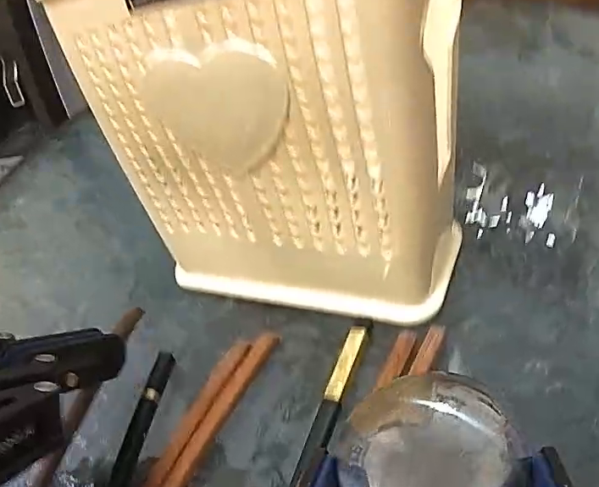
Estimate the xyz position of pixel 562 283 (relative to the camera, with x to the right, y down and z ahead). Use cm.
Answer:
(11.1, 1.5, 20.1)

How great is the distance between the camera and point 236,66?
0.156m

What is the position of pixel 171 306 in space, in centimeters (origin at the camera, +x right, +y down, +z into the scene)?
(-6.3, 2.8, 24.8)

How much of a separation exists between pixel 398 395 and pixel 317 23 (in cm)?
10.0

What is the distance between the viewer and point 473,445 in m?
0.101

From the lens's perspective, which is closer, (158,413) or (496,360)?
(496,360)

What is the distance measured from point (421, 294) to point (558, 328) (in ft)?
0.187

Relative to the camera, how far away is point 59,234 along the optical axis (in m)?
0.331

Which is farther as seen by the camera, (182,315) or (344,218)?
(182,315)

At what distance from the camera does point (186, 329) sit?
0.765ft

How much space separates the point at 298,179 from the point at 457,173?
0.127m

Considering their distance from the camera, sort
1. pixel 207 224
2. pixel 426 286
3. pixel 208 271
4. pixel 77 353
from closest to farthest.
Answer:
pixel 77 353, pixel 426 286, pixel 207 224, pixel 208 271

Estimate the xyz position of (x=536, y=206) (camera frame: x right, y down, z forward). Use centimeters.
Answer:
(11.6, -2.1, 24.1)

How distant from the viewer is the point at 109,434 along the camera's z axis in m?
0.201

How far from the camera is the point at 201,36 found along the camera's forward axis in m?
0.154

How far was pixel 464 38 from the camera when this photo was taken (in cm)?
42.5

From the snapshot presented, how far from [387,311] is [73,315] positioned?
0.171m

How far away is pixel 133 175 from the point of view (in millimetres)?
218

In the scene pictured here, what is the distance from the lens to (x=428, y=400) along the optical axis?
109 mm

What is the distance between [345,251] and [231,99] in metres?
0.072

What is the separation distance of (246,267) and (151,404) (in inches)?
2.84

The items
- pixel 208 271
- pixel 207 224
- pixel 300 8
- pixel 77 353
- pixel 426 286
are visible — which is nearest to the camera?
pixel 300 8
